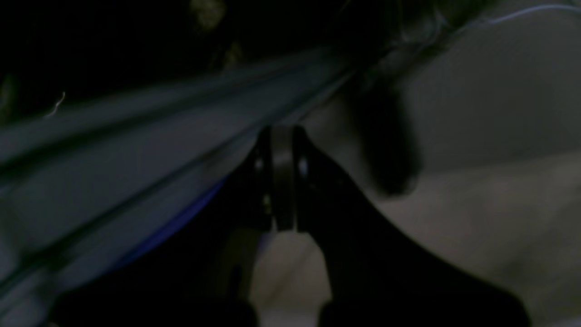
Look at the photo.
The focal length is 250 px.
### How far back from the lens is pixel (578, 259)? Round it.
24 centimetres

